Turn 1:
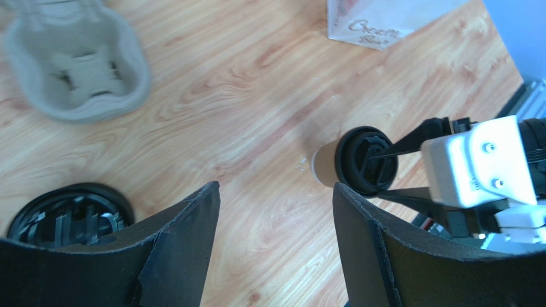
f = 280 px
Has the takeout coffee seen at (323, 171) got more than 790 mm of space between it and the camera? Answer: No
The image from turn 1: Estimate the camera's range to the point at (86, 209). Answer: Approximately 237 mm
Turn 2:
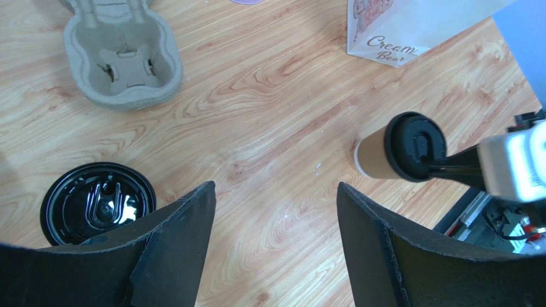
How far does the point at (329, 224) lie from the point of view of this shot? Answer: Approximately 412 mm
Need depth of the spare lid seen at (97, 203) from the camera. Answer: Approximately 249 mm
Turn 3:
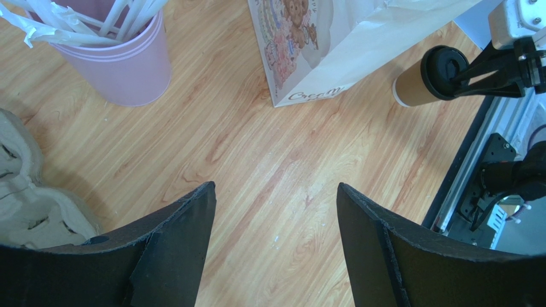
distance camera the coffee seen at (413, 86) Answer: Approximately 455 mm
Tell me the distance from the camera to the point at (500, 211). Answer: Approximately 549 mm
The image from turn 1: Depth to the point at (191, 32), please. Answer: Approximately 361 mm
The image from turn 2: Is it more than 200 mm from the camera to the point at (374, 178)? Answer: Yes
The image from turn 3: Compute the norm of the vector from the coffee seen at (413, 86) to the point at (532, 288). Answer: Approximately 476 mm
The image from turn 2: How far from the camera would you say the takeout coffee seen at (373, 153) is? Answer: Approximately 363 mm
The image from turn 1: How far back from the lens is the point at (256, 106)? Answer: Approximately 387 mm
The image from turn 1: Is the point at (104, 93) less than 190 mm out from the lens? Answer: No
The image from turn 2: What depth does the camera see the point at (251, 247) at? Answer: Approximately 368 mm
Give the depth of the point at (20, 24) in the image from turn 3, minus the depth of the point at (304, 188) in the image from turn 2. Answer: -219 mm
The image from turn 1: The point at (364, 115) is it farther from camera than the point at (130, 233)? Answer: Yes
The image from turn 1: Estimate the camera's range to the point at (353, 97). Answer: Approximately 453 mm
